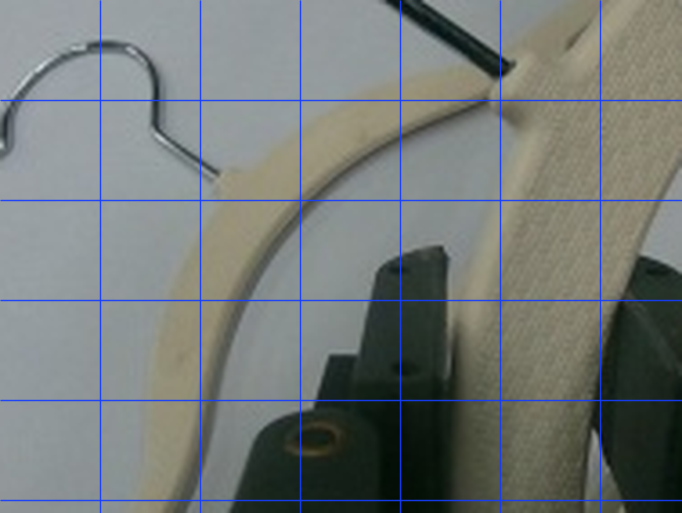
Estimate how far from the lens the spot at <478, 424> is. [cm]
8.2 centimeters.
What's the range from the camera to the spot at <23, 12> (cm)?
26.0 centimeters.
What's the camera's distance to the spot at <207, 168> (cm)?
21.5 centimeters.
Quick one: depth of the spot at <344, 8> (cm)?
22.8 centimeters.
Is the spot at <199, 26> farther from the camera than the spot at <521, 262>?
Yes.
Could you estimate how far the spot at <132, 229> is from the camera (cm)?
21.4 centimeters.
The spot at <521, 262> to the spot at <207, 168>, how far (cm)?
14.6 centimeters.
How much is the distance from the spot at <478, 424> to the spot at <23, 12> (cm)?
23.1 centimeters.
